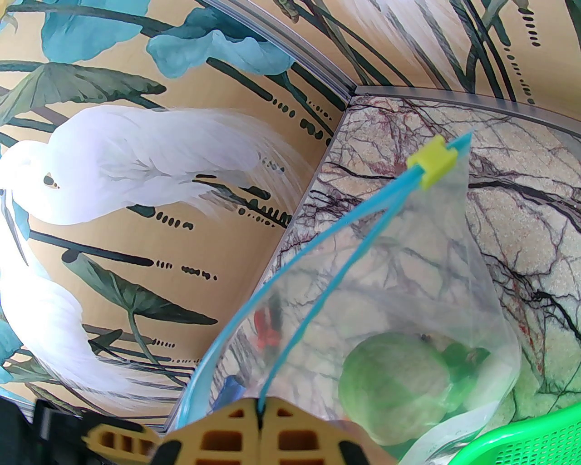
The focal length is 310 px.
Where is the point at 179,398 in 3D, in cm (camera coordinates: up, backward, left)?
(-42.8, -69.1, 21.4)

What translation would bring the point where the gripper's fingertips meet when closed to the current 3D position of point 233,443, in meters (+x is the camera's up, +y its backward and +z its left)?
(-0.002, 0.028, 0.009)

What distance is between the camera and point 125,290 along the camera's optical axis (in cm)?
53.6

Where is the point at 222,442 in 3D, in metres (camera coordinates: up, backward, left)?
(-0.053, -0.064, 0.010)

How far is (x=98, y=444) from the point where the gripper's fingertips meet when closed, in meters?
0.119

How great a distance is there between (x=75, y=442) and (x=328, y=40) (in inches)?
23.77

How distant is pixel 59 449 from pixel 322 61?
660 mm

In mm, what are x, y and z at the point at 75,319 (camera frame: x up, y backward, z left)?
(-167, -503, 371)

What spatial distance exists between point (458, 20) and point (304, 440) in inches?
15.75

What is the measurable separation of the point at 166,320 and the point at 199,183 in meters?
0.293

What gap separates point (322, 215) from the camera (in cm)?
51.1

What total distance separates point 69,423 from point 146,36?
20.47 inches

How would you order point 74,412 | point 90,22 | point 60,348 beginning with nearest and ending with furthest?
point 90,22, point 60,348, point 74,412

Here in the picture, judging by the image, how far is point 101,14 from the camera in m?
0.335

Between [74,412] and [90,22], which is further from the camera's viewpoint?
[74,412]

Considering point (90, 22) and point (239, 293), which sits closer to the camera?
point (90, 22)

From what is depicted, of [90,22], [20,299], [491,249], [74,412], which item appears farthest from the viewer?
[74,412]

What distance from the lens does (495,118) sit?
0.287 metres

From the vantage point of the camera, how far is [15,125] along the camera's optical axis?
1.110ft

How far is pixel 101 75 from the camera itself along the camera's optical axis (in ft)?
1.261

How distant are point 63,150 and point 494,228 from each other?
2.028ft

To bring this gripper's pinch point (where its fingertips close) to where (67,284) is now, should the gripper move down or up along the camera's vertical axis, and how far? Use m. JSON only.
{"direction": "down", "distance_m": 0.042}

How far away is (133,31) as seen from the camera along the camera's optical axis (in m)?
0.376

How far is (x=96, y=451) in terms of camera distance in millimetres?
113

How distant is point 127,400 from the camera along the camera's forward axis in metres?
0.630

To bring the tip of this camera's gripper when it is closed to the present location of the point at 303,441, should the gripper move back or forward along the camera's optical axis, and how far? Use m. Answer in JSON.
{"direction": "back", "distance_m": 0.026}
